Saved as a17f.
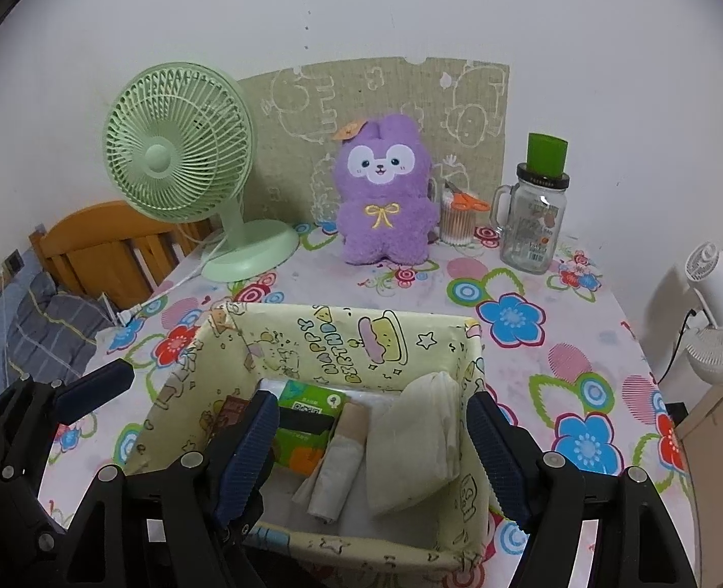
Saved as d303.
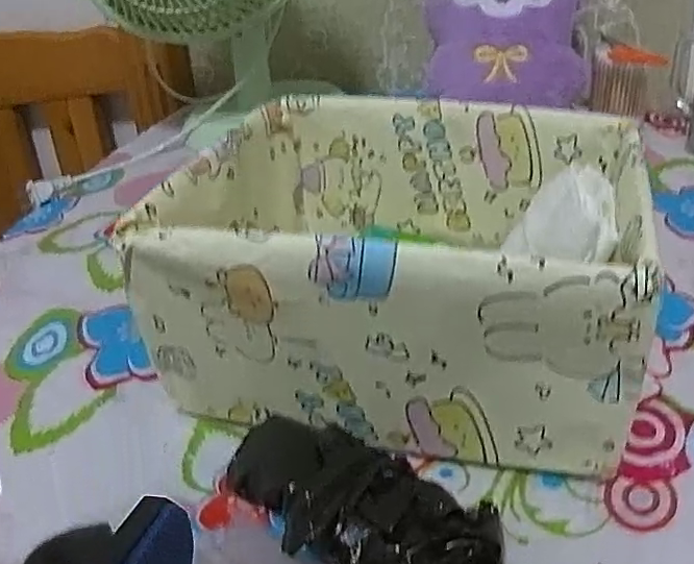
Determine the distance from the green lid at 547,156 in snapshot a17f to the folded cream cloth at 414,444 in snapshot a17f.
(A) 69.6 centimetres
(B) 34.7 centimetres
B
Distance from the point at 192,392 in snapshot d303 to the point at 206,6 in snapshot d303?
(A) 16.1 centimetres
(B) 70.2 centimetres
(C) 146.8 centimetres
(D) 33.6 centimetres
D
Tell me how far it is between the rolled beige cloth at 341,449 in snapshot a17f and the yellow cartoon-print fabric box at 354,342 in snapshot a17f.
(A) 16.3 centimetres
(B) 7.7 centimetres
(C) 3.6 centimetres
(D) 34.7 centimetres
B
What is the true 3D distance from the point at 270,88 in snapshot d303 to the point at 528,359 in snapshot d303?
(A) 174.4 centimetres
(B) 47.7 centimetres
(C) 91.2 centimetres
B
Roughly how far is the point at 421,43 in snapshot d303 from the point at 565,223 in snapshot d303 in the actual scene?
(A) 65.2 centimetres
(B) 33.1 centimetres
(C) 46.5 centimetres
C
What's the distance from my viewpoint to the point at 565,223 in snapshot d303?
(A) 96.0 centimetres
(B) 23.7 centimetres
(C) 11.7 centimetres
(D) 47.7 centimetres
B
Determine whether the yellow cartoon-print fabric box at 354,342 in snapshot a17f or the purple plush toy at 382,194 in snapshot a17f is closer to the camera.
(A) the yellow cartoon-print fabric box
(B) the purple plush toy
A
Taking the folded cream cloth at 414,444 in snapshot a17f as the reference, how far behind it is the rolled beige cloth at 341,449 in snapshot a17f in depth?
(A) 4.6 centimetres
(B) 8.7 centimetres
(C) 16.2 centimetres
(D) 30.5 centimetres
A
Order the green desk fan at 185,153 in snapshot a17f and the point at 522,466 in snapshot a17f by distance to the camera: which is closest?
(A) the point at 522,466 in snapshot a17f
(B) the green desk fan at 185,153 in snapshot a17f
A
